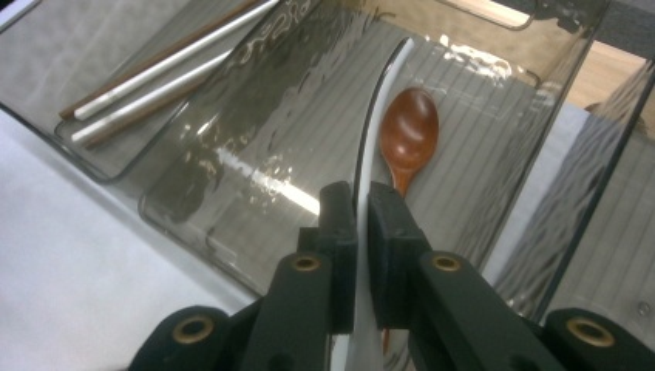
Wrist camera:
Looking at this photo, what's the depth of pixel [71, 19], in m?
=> Roughly 0.253 meters from the viewpoint.
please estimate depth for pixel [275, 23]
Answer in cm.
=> 21.3 centimeters or so.
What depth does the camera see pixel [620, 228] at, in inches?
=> 8.6 inches.
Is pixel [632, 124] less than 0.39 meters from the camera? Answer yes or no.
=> Yes.
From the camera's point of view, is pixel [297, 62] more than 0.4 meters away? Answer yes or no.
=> No.
